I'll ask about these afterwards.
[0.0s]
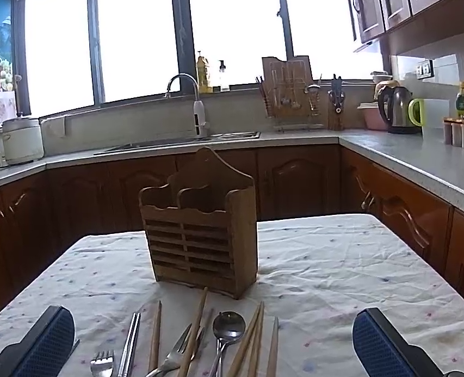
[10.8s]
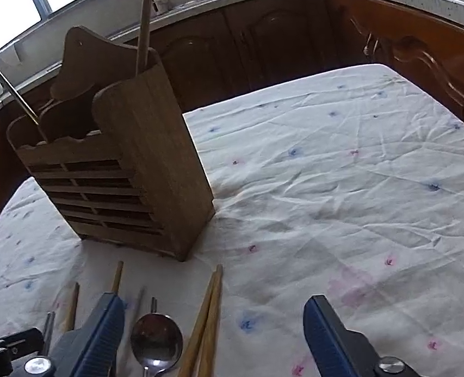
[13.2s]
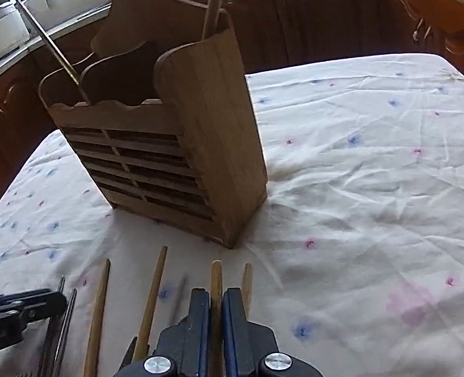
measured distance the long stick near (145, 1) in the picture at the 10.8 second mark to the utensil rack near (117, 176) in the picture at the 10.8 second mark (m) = 0.12
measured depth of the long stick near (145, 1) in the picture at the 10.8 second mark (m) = 0.19
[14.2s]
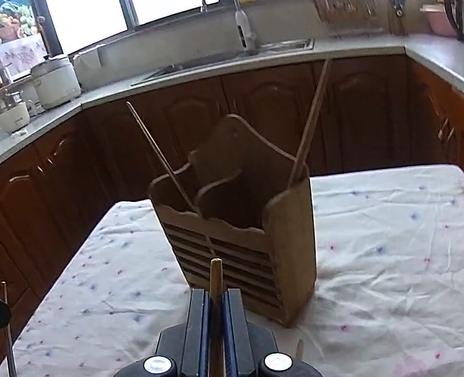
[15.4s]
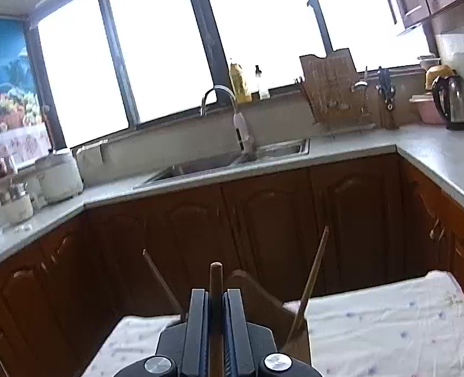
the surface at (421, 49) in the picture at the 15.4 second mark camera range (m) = 1.64
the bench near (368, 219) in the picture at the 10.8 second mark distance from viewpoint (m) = 0.23
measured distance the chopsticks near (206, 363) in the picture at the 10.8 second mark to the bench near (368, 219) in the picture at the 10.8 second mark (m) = 0.15
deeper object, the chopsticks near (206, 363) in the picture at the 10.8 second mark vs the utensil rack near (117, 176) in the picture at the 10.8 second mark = utensil rack
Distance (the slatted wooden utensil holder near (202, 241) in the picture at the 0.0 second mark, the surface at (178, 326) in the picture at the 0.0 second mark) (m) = 0.11
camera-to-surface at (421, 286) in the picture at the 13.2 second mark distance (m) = 0.17
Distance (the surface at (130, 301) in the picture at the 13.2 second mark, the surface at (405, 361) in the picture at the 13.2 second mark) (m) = 0.18
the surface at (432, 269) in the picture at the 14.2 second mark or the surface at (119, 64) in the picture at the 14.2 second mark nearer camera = surface at (432, 269) in the picture at the 14.2 second mark
